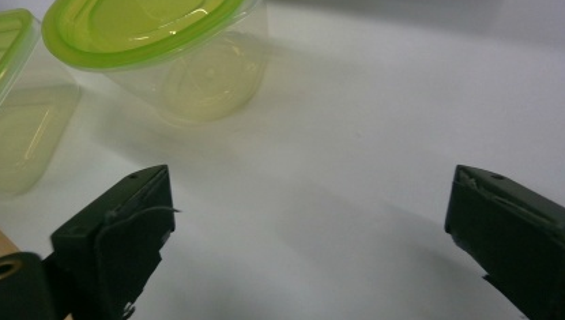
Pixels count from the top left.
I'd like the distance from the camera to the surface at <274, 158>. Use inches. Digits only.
5.8
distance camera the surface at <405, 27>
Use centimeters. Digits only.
16.5
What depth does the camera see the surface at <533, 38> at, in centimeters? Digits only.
14.3
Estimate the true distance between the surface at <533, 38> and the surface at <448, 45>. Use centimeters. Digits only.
3.7
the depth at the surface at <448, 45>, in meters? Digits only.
0.153
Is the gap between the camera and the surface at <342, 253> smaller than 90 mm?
No
